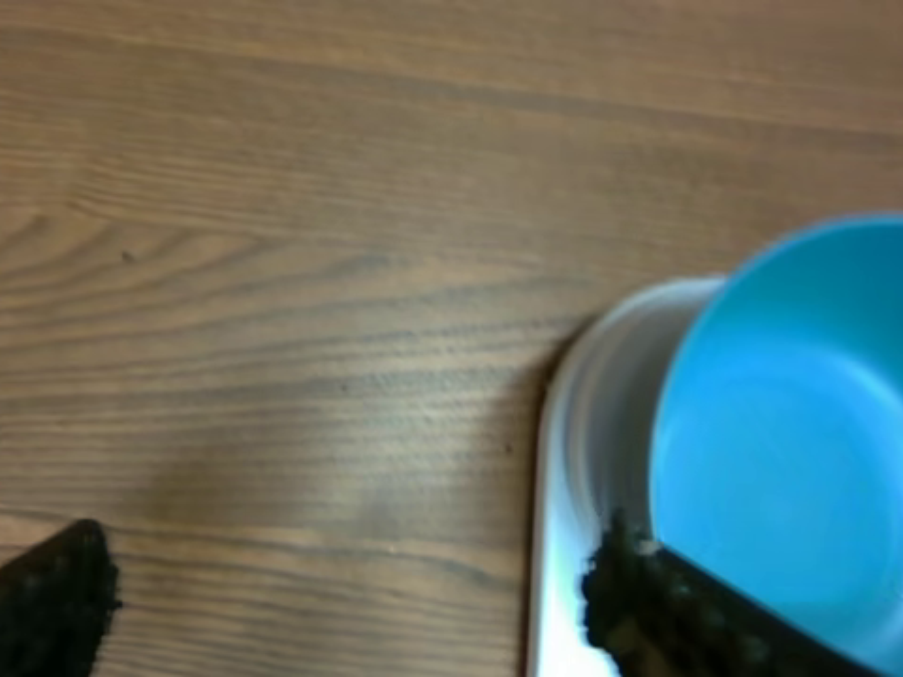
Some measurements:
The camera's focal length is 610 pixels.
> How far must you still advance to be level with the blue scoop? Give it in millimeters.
106
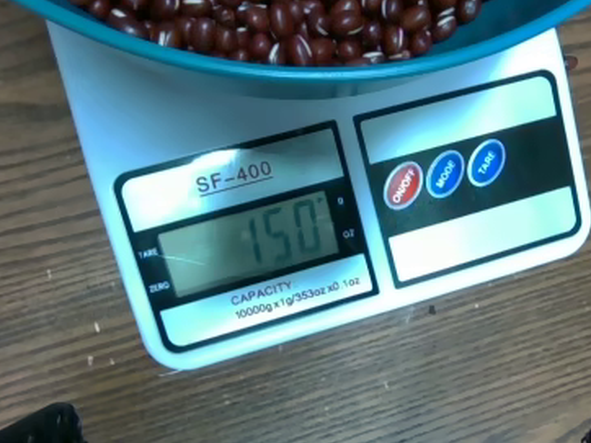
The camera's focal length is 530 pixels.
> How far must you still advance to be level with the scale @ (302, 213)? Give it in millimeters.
81
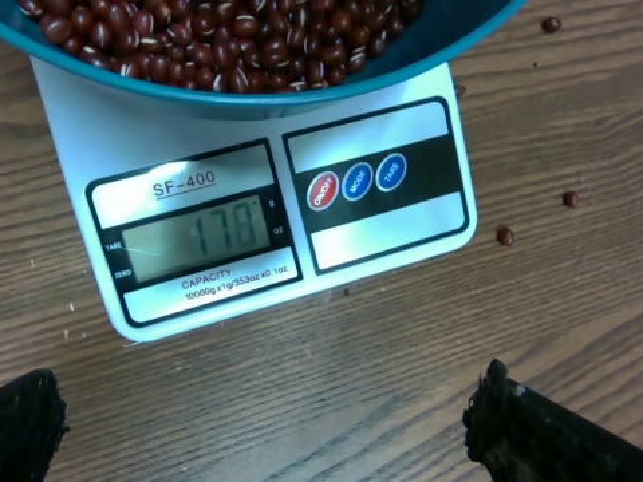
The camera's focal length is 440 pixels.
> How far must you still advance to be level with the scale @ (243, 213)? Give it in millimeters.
81
